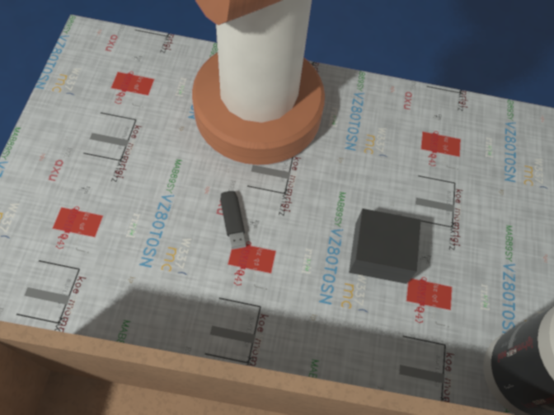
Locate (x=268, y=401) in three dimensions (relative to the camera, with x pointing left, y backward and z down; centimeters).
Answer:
(0.6, -35.9, 12.6)

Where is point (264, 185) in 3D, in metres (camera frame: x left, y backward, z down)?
(0.011, -0.495, -0.020)

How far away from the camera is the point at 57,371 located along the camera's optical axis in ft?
1.352

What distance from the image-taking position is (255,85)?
43.8 cm

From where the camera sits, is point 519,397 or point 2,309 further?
point 2,309

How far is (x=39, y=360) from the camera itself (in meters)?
0.368

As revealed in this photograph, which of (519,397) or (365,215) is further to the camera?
(365,215)

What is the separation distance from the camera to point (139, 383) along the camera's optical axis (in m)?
0.389

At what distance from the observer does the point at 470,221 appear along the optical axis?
490 millimetres

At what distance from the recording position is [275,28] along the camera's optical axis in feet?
1.259

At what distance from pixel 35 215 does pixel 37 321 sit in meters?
0.093

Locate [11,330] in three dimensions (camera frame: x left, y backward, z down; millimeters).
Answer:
(148, -310, 69)

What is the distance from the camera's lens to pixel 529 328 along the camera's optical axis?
373 mm

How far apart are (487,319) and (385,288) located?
0.087m

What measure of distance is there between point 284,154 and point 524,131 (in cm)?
24.1

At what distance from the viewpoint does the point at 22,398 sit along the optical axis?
37.3 centimetres

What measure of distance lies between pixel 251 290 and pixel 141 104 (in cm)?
21.1

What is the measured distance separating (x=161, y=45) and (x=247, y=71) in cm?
17.5

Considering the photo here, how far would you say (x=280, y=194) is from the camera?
1.614ft

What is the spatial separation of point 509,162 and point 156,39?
1.209 feet
